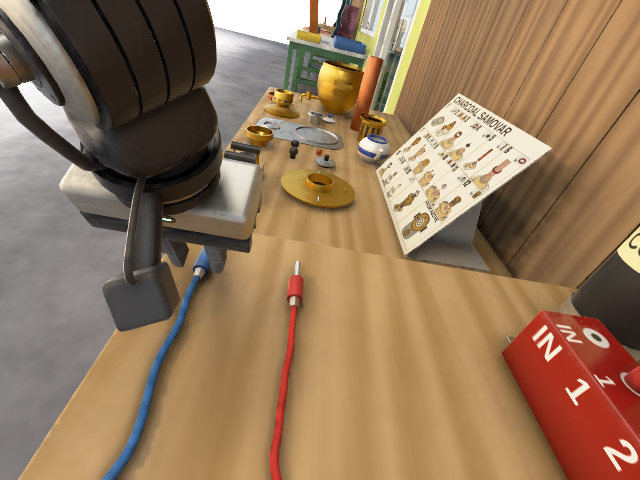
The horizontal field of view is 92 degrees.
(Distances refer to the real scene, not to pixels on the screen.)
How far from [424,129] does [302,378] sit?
812 millimetres

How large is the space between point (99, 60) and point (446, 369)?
0.324 metres

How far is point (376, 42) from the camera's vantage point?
8.927 ft

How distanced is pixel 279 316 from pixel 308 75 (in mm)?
6330

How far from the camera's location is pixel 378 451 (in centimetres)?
22.3

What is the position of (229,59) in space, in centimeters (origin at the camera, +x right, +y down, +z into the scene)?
(-167.4, -333.9, 572.8)

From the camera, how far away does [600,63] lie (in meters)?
0.551

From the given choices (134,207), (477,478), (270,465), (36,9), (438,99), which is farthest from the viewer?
(438,99)

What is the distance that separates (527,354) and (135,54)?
1.168 feet

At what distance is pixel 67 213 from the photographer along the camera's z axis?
152.5cm

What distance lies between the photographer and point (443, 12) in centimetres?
130.5

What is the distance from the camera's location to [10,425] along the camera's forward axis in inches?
32.50

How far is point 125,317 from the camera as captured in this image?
0.136 meters

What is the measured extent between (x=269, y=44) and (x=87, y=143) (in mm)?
10487

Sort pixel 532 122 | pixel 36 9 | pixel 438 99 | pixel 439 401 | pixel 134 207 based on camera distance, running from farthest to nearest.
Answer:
pixel 438 99
pixel 532 122
pixel 439 401
pixel 134 207
pixel 36 9

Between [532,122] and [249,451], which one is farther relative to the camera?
[532,122]

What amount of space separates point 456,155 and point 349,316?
1.737ft

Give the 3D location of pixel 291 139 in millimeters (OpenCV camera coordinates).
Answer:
(-96, -337, 1039)

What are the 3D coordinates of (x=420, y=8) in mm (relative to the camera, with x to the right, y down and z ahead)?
(538, -1240, 1658)

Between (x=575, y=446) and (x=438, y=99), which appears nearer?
(x=575, y=446)

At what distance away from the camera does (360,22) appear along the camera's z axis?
13.272 ft

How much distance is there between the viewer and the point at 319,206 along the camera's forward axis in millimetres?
713

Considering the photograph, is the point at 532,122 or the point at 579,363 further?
the point at 532,122
